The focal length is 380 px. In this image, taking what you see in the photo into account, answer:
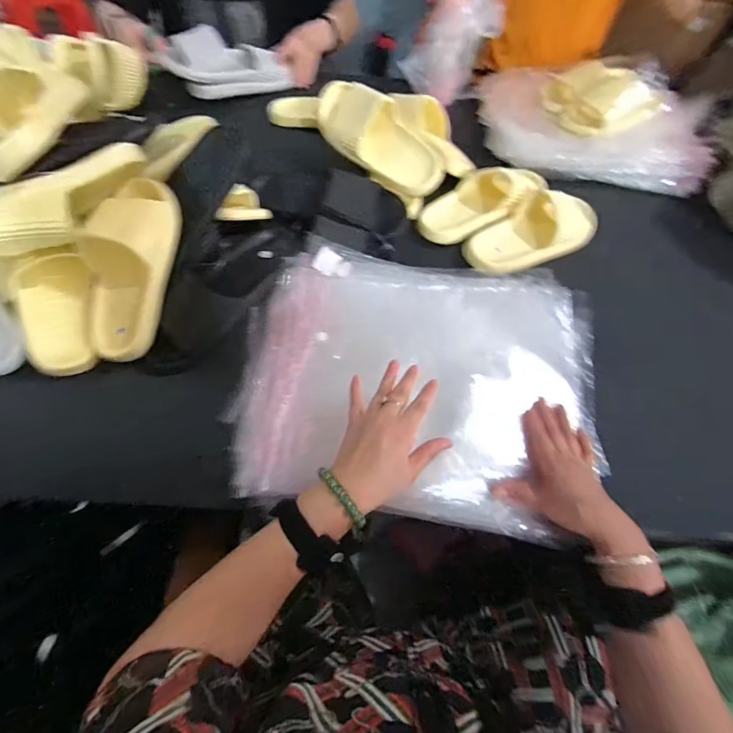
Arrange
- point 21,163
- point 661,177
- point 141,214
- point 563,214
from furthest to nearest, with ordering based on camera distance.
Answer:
point 661,177, point 563,214, point 141,214, point 21,163

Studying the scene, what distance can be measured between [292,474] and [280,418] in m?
0.072

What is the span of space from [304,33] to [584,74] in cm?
62.3

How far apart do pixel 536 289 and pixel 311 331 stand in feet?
1.101

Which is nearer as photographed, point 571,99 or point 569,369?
point 569,369

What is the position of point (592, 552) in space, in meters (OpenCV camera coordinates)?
(0.231, 0.190, 0.392)

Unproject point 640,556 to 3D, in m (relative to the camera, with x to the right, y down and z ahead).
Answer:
(0.267, 0.185, 0.373)

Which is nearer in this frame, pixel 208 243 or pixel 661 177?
pixel 208 243

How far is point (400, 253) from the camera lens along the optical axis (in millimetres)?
632

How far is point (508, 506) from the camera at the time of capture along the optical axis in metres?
0.441

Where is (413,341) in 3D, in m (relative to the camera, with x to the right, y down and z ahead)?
(0.067, -0.035, 0.541)

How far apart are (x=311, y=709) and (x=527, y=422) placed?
0.370 metres

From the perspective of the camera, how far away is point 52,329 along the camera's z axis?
50.3 cm

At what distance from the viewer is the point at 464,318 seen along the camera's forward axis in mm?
560

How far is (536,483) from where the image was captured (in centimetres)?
43.9

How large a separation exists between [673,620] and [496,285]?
16.94 inches

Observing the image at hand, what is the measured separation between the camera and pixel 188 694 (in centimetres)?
25.8

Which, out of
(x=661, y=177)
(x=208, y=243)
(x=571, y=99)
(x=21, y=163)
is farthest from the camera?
(x=571, y=99)

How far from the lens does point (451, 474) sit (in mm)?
457

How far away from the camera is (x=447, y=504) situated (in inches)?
17.49

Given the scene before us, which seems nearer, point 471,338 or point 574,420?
point 574,420

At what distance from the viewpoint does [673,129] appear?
0.771 meters

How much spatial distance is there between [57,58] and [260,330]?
54.6 centimetres
